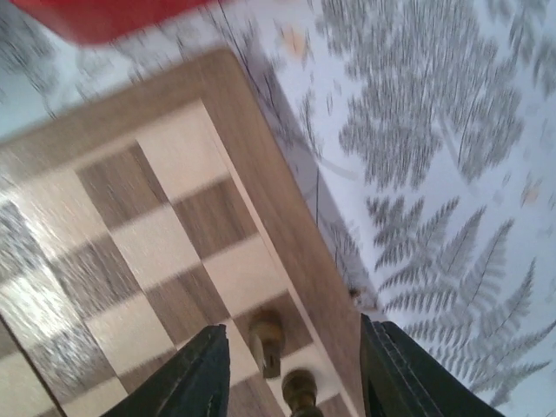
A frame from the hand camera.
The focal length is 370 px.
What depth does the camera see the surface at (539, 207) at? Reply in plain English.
Depth: 21.1 centimeters.
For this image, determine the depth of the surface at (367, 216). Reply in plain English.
20.3 centimeters, roughly.
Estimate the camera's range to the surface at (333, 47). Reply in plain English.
19.3 centimeters from the camera.
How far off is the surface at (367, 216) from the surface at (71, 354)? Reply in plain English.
I get 15.9 centimeters.
